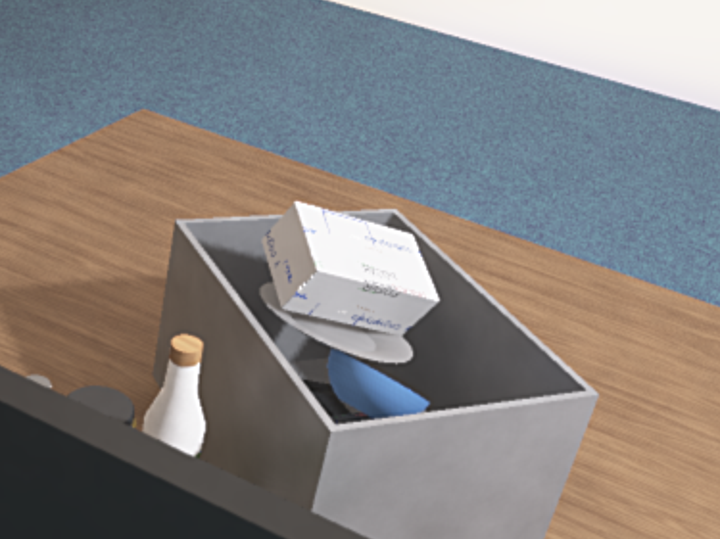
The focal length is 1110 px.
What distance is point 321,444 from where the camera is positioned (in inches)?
39.41

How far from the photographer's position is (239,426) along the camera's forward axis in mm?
1155

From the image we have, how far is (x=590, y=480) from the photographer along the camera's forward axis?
1.389 metres

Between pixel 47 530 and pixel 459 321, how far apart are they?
0.884 metres

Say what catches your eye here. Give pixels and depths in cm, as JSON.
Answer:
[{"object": "bowl", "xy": [371, 390], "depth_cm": 115.4}, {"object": "box", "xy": [348, 269], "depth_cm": 118.1}]

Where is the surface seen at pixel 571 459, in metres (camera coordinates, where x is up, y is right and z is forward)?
(-0.193, 0.211, 1.172)

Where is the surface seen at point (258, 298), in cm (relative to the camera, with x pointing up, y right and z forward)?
(-3.6, -12.7, 138.4)

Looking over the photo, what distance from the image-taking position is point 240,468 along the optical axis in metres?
1.158

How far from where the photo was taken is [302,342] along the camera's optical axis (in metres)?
1.458

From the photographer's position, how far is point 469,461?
1096 millimetres

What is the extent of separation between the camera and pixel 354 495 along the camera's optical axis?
1.043 m

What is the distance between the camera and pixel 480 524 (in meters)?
1.158

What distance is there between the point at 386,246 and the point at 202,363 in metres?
0.243

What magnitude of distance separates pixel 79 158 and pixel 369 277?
874 millimetres
